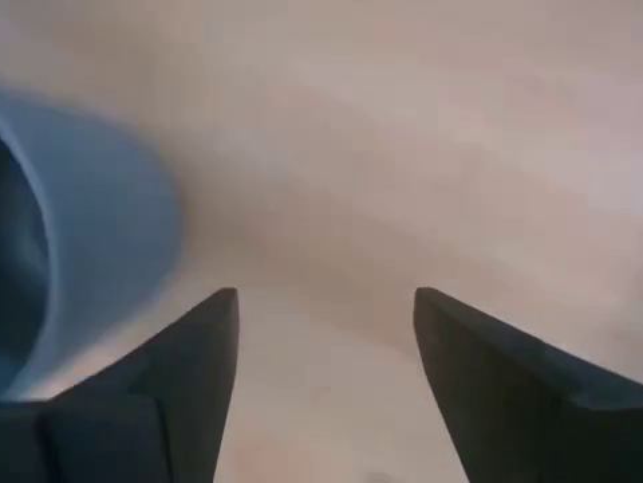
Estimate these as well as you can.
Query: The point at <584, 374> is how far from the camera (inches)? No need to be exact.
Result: About 3 inches
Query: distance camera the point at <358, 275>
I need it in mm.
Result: About 164 millimeters
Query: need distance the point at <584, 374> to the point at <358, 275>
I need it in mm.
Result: About 98 millimeters
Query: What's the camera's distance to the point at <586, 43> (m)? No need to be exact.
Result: About 0.15 meters
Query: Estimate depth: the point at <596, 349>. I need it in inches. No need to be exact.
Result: About 6 inches
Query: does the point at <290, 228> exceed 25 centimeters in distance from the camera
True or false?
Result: False
